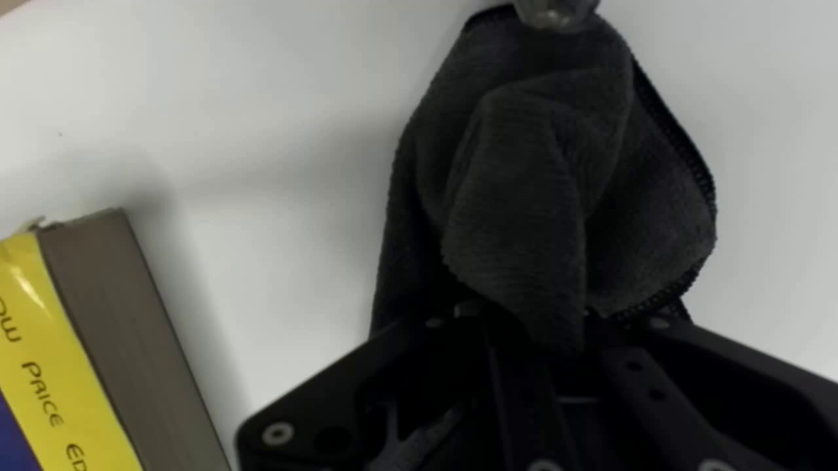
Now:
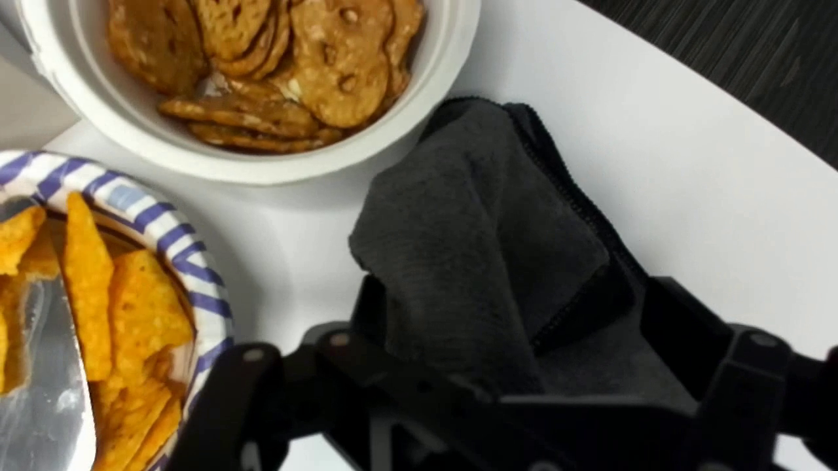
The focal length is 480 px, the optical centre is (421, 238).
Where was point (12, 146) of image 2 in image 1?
out of view
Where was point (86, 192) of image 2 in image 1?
out of view
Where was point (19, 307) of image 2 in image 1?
out of view
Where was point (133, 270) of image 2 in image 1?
out of view
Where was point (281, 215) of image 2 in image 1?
out of view
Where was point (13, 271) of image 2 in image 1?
out of view
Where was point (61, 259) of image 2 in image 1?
out of view
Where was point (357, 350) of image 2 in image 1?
on the gripper
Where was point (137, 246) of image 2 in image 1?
out of view
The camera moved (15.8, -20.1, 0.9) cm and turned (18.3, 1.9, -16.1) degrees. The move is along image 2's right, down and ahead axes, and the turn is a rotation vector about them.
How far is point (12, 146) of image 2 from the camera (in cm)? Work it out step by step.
Match in image 1: out of view, so can't triangulate
Depth by eye ~ 19.2 cm
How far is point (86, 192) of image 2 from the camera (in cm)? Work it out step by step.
Match in image 1: out of view, so can't triangulate
Depth by eye ~ 17.0 cm
